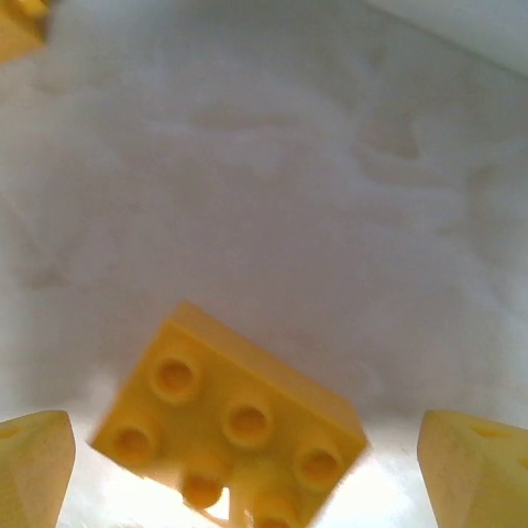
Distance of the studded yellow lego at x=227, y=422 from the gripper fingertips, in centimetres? 1.4 centimetres
